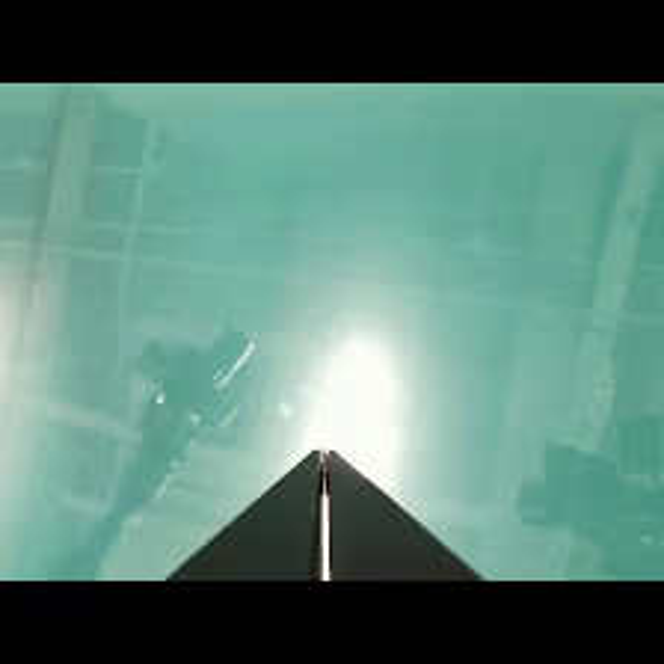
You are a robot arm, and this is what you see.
Q: Does the surface at (354, 152) fall at a range of less than 200 millimetres from the camera? (Y/N)
A: N
Q: What's the camera depth reading for the surface at (428, 339)? No need to be exact. Spell it out.
A: three hundred ninety-five millimetres
Q: What depth does the camera see the surface at (455, 452) at? No need to be exact. Spell it out.
A: three hundred eighty-four millimetres
Q: Need depth of the surface at (366, 197) from the camera. No need to be exact. Spell it out.
A: four hundred sixteen millimetres
